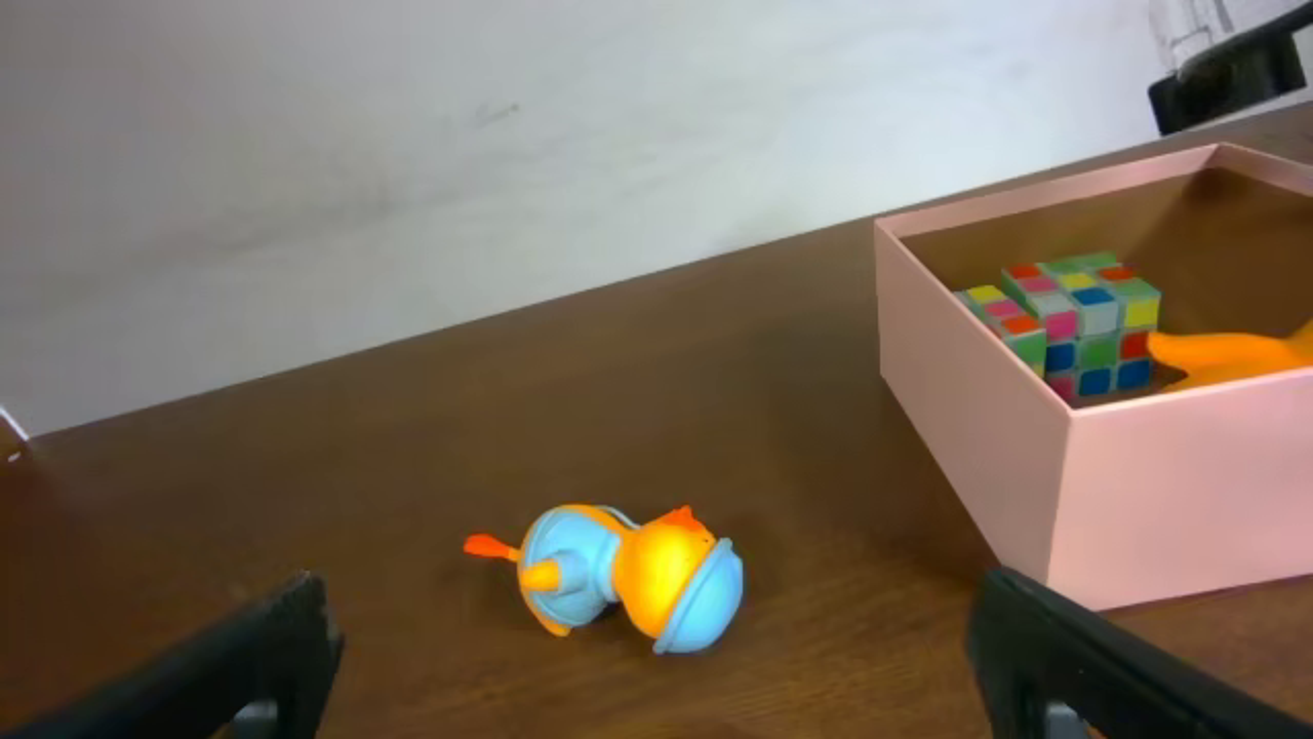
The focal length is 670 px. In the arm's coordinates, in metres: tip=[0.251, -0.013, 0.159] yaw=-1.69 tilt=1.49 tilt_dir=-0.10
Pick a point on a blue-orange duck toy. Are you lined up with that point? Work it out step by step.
Blue-orange duck toy: pixel (595, 561)
Where the gripper would land, going straight down: below the picture
Error right in the picture ≈ -0.053 m
Error up in the picture ≈ 0.134 m
Picture right, in the arm's axes = (cos(yaw), sin(yaw)) = (cos(-1.69), sin(-1.69)) = (-0.119, -0.993)
Picture up, in the arm's axes = (-sin(yaw), cos(yaw)) = (0.993, -0.119)
Move = error right × picture right + error up × picture up = -0.053 × (-0.119, -0.993) + 0.134 × (0.993, -0.119) = (0.139, 0.037) m
New position = tip + move = (0.251, -0.013) + (0.139, 0.037) = (0.390, 0.024) m
Length of the move = √(0.139² + 0.037²) = 0.144 m
Lined up (within 0.02 m)? 0.144 ≥ 0.02, so no
